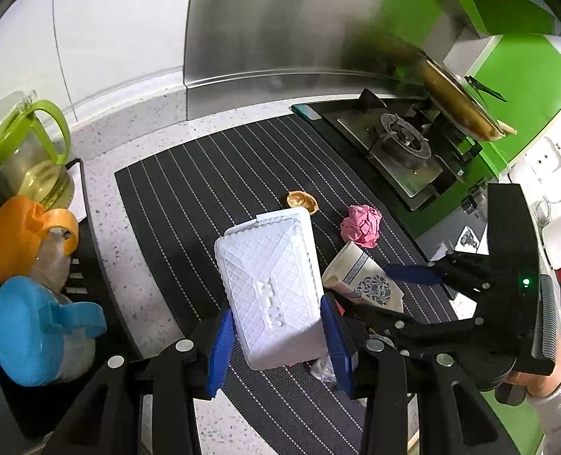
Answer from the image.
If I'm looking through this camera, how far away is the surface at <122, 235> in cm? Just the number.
21.0
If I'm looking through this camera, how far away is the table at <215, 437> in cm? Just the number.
14.3
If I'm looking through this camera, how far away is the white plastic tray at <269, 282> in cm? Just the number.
9.8
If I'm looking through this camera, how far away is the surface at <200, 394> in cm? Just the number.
5.9
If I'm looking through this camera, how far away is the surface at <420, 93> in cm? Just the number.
67.0
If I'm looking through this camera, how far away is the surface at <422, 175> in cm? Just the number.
37.7
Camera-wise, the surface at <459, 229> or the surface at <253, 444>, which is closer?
surface at <253, 444>
